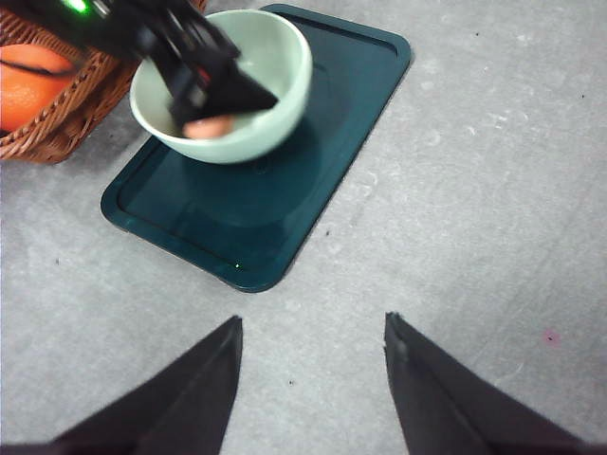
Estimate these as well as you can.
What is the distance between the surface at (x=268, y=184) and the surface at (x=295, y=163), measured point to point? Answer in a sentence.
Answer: The 3D distance between the surface at (x=268, y=184) and the surface at (x=295, y=163) comes to 2.7 centimetres.
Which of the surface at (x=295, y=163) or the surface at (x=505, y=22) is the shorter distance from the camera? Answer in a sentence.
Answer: Of the surface at (x=295, y=163) and the surface at (x=505, y=22), the shallower in depth is the surface at (x=295, y=163).
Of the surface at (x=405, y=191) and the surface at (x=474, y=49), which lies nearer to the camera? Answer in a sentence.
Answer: In the comparison between the surface at (x=405, y=191) and the surface at (x=474, y=49), the closer to the camera is the surface at (x=405, y=191).
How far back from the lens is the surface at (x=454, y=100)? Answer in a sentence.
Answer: The camera sees the surface at (x=454, y=100) at a depth of 35.8 centimetres.
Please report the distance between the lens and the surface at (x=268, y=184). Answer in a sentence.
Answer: The distance from the camera to the surface at (x=268, y=184) is 33.5 centimetres.
